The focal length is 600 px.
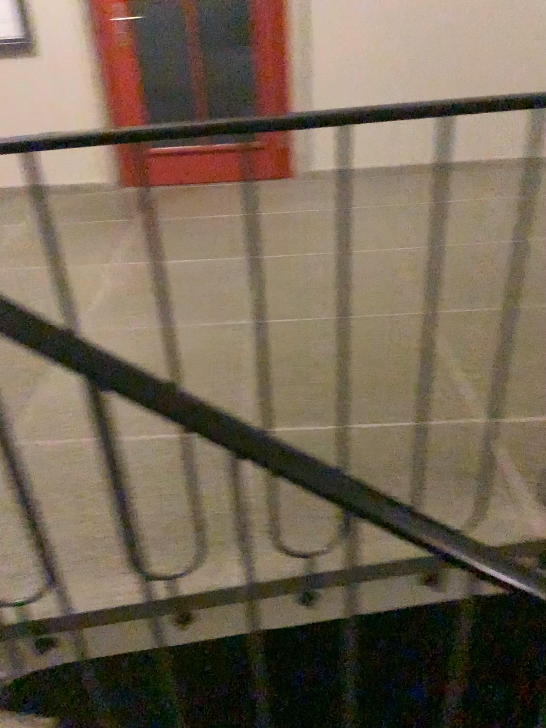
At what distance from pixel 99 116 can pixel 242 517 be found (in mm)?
3346

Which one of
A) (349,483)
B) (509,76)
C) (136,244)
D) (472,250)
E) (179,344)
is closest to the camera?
(349,483)

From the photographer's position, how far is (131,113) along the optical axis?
12.8 feet

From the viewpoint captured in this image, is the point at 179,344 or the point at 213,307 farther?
the point at 213,307

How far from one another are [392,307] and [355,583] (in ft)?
4.45

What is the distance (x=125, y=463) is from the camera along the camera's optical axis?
5.28 ft

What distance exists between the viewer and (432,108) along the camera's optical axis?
3.19 feet

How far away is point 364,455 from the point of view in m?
1.63

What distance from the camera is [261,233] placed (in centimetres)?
320

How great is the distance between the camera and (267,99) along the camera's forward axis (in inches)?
150

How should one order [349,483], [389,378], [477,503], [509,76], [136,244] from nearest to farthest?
[349,483], [477,503], [389,378], [136,244], [509,76]

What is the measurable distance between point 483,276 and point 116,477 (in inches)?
70.7

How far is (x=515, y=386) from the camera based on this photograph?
6.09 ft

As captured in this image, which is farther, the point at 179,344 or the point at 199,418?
the point at 179,344

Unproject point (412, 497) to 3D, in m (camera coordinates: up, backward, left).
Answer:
(-0.34, -1.47, -0.34)

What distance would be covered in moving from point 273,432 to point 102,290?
4.31 feet

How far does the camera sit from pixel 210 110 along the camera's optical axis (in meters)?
3.83

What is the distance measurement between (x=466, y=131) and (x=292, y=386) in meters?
3.16

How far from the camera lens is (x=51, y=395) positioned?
73.7 inches

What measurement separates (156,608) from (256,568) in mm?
224

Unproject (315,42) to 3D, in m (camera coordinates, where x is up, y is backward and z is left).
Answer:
(1.93, -3.70, -0.27)

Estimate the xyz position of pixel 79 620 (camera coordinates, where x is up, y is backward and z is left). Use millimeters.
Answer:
(-457, -1043, 333)
